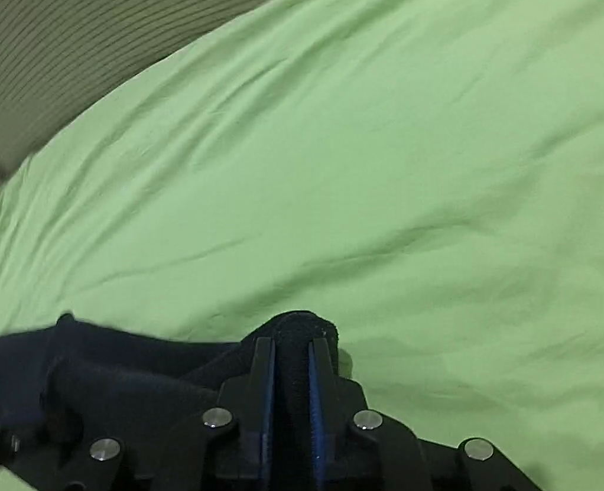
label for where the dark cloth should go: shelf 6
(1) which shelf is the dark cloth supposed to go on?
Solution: it should go on shelf 6.
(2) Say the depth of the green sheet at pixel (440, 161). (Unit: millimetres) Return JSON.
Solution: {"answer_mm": 162}
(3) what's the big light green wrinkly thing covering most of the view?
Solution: a green sheet
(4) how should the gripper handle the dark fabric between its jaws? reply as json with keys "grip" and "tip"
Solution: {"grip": "gentle but firm pinch", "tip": "lift slowly so the soft fabric doesn't slip or snag"}
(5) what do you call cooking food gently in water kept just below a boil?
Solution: simmering
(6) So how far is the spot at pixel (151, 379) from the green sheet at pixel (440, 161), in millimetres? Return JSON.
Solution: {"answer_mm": 170}
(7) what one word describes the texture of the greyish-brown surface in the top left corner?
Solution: ribbed
